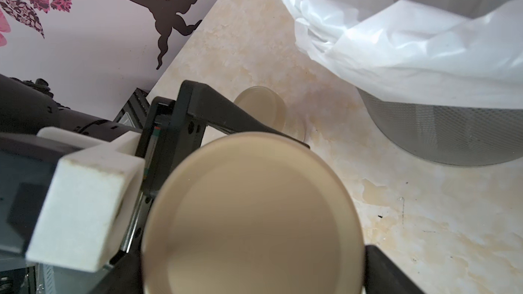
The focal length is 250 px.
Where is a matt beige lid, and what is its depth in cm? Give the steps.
Position in the image: (254, 249)
Opposite edges: (143, 242), (362, 242)
Size in the image = 362 - 143 = 219 px
True size ≈ 7.8 cm
Depth = focal length * true size / size in the image = 250 * 7.8 / 219 = 8.9 cm
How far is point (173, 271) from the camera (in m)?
0.089
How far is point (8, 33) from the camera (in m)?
0.503
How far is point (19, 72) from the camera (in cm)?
54.6
